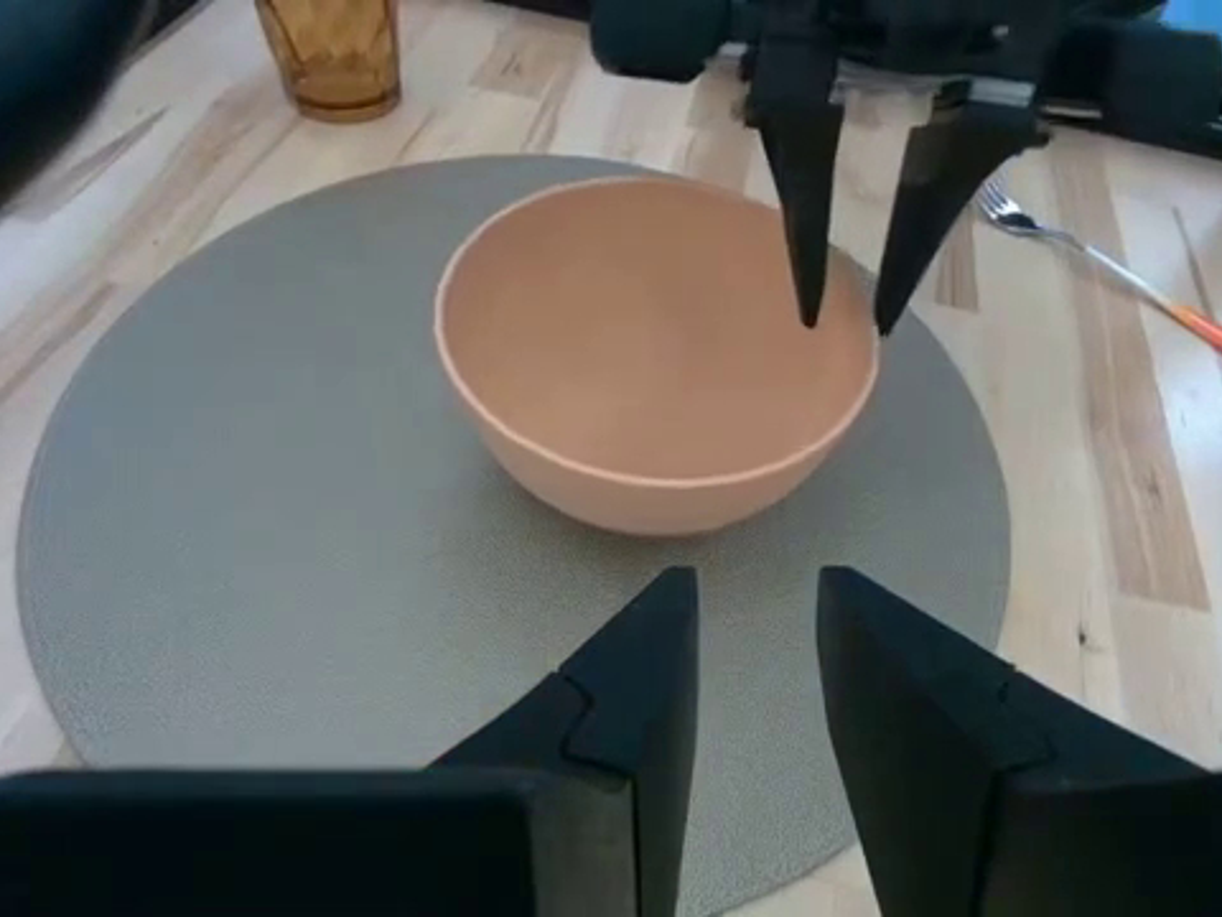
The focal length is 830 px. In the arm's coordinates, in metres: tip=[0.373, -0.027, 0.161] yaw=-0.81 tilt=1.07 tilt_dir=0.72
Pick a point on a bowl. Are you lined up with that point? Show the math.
Bowl: pixel (650, 345)
Going straight down, the gripper lands at: (675, 916)
Offset right in the image ≈ -0.016 m
Offset up in the image ≈ 0.204 m
Image right, in the arm's axes = (cos(yaw), sin(yaw)) = (cos(-0.81), sin(-0.81)) = (0.689, -0.724)
Image up, in the arm's axes = (-sin(yaw), cos(yaw)) = (0.724, 0.689)
Move = offset right × image right + offset up × image up = -0.016 × (0.689, -0.724) + 0.204 × (0.724, 0.689) = (0.137, 0.152) m
Target = tip + move = (0.373, -0.027) + (0.137, 0.152) = (0.510, 0.125) m
Distance to move = √(0.137² + 0.152²) = 0.205 m
Lined up (within 0.02 m)? 0.205 ≥ 0.02, so no
